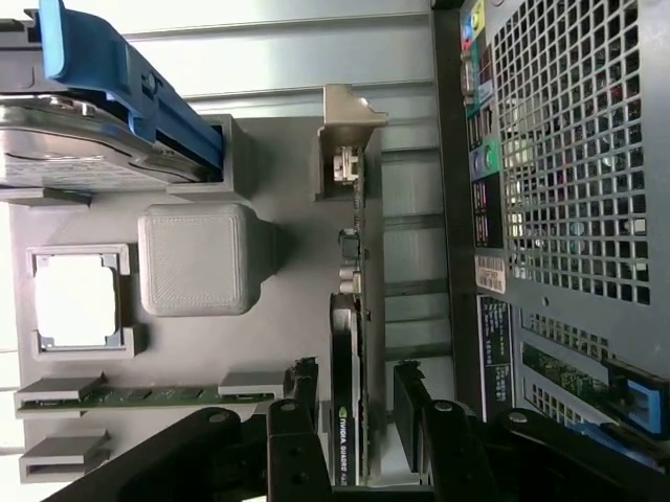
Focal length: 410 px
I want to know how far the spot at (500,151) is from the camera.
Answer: 19.2 cm from the camera.
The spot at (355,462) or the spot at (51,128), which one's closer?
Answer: The spot at (51,128) is in front.
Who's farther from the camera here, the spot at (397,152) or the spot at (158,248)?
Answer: It would be the spot at (397,152).
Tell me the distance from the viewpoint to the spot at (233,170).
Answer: The camera is 20.4 cm from the spot at (233,170).
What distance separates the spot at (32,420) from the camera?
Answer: The camera is 24.5 cm from the spot at (32,420).
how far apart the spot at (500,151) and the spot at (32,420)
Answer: ~30.3 cm
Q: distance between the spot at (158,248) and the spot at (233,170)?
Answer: 10.9 cm or so.
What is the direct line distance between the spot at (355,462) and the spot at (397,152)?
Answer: 16.9 cm
